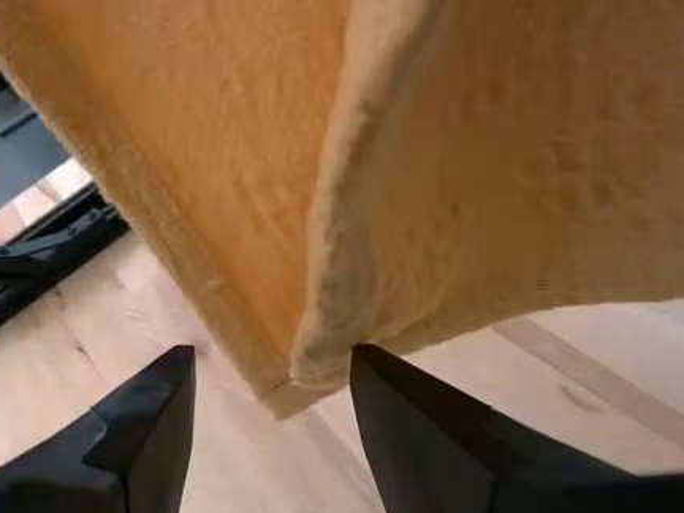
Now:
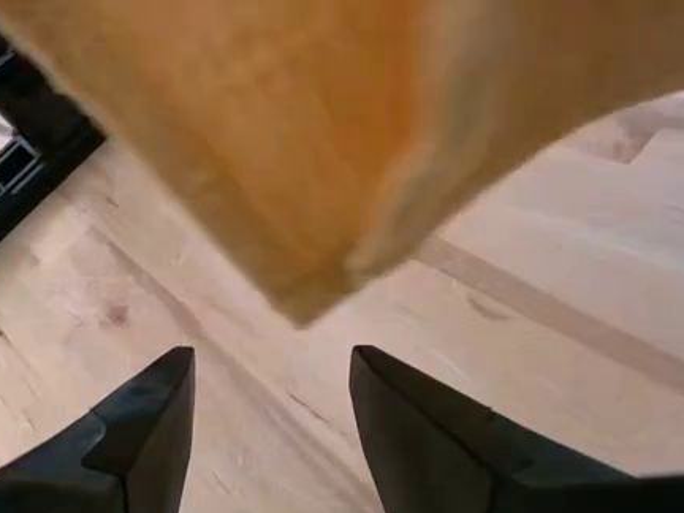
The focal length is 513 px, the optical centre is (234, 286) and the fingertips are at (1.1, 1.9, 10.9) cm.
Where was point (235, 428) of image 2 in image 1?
[309, 477]
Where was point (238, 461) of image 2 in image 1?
[308, 509]
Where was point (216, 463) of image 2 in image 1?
[286, 509]
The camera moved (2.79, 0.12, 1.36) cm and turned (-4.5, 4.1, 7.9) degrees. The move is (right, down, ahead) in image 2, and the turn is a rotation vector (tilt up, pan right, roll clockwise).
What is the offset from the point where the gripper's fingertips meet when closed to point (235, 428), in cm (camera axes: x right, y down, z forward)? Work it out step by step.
Match in image 1: (309, 477)
Lens distortion: small
Without the rotation = (309, 477) rotated by (4.5, -4.1, -7.9) degrees = (292, 422)
Disparity in x = 292 − 235 = 57 px
Pixels from centre = 292 − 234 = 58 px
Depth = (focal length × move right − pixels from centre × move ahead) ÷ disparity = (513 × 2.79 − 58 × 1.36) ÷ 57 = (1431.27 − 78.88) ÷ 57 = 1352.39 ÷ 57 = 23.7 cm
Right of the camera = (x − centre x) × depth ÷ focal length = (235 − 234) × 23.7 ÷ 513 = 0.0 cm
Down from the camera = (y − centre y) × depth ÷ focal length = (428 − 286) × 23.7 ÷ 513 = 6.6 cm
From the fingertips = (right, down, depth) − fingertips = (0.0, 6.6, 23.7) − (1.1, 1.9, 10.9) = (-1.1, 4.7, 12.8) cm
Between the fingers? no
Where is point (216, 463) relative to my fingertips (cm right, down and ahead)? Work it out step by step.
Match in image 1: (286, 509)
Lens distortion: small
Without the rotation = (286, 509) rotated by (4.5, -4.1, -7.9) degrees = (275, 455)
Disparity in x = 275 − 216 = 59 px
Pixels from centre = 275 − 234 = 41 px
Depth = (focal length × move right − pixels from centre × move ahead) ÷ disparity = (513 × 2.79 − 41 × 1.36) ÷ 59 = (1431.27 − 55.76) ÷ 59 = 1375.51 ÷ 59 = 23.3 cm
Right of the camera = (x − centre x) × depth ÷ focal length = (216 − 234) × 23.3 ÷ 513 = -0.8 cm
Down from the camera = (y − centre y) × depth ÷ focal length = (463 − 286) × 23.3 ÷ 513 = 8.0 cm
From the fingertips = (right, down, depth) − fingertips = (-0.8, 8.0, 23.3) − (1.1, 1.9, 10.9) = (-1.9, 6.1, 12.4) cm
Between the fingers? no
